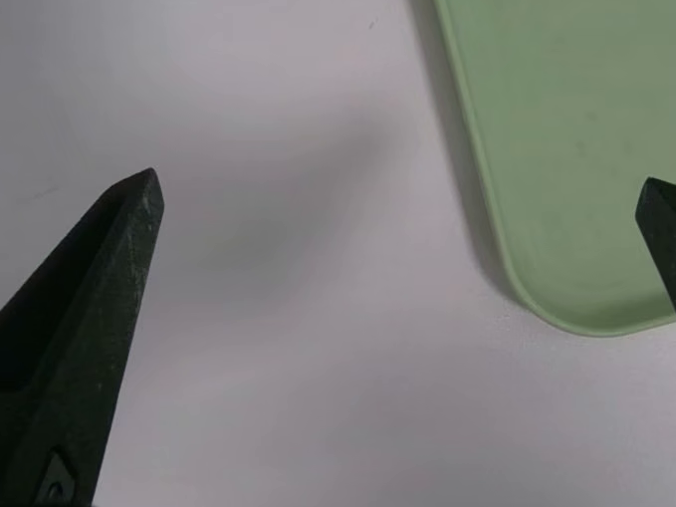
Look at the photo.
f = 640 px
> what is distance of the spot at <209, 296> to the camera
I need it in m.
0.230
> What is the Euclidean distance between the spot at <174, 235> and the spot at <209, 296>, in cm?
2.5
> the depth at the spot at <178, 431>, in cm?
23.8
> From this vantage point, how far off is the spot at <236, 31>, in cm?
21.6
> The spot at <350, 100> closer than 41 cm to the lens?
Yep
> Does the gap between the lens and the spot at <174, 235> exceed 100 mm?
Yep
